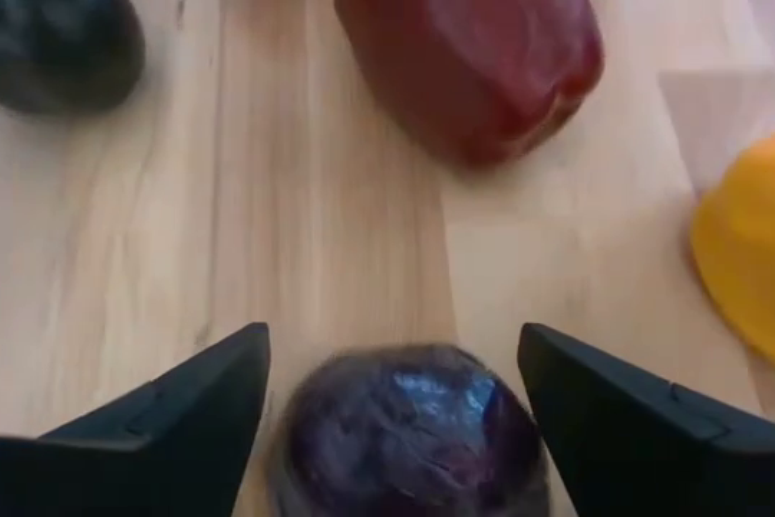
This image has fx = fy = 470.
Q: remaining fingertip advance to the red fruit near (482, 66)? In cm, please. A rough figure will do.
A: 3 cm.
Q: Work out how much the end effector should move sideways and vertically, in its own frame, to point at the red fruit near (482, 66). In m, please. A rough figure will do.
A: 0.02 m right and 0.06 m up.
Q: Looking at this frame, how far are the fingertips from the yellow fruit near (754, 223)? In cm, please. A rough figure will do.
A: 9 cm.
